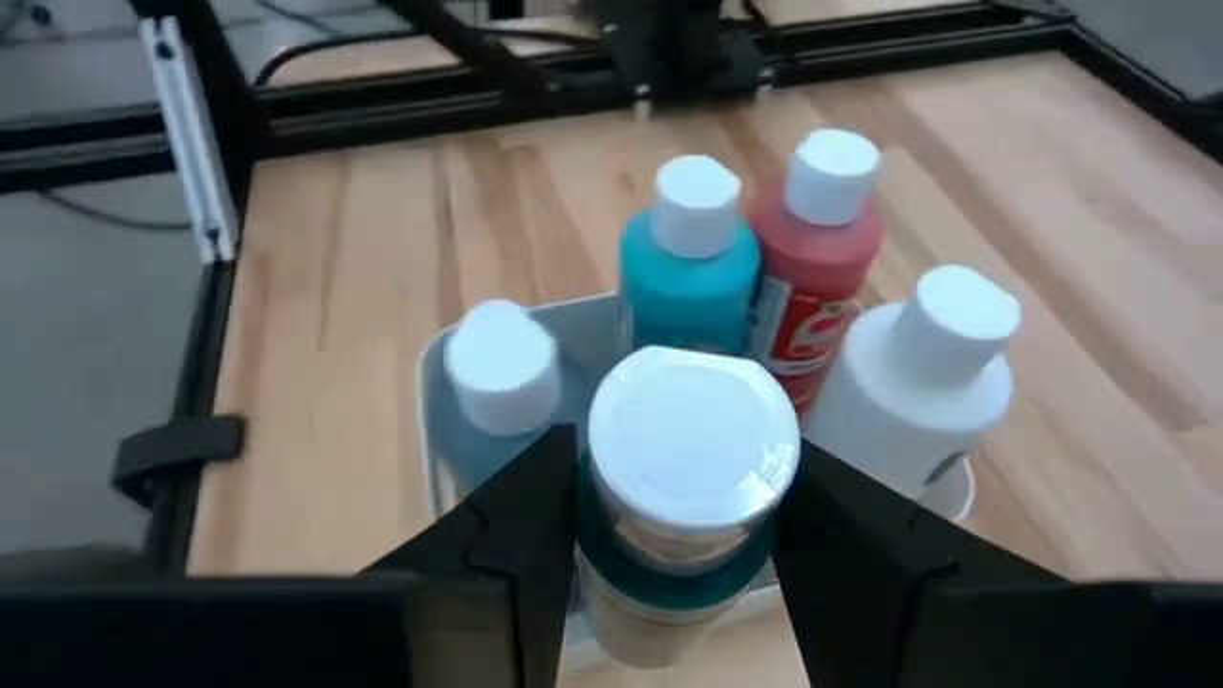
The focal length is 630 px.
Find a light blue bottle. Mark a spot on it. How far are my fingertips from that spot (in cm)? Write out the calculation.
Where the fingertips would meet: at (672, 455), depth ≈ 10.9 cm
Light blue bottle: at (690, 251), depth ≈ 20.7 cm
Ahead = object depth - fingertip depth = 20.7 - 10.9 = 9.8 cm
Right of the fingertips ≈ 1.6 cm
Down from the fingertips ≈ -5.1 cm
Total distance = √(ahead² + right² + down²) = √(9.8² + 1.6² + (-5.1)²) = 11.2 cm
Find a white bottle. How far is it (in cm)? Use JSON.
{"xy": [914, 394], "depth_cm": 16.1}
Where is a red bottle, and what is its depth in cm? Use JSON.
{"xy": [813, 216], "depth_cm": 21.6}
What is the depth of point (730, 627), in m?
0.27
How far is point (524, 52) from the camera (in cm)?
56.4
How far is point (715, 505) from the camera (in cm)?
7.1
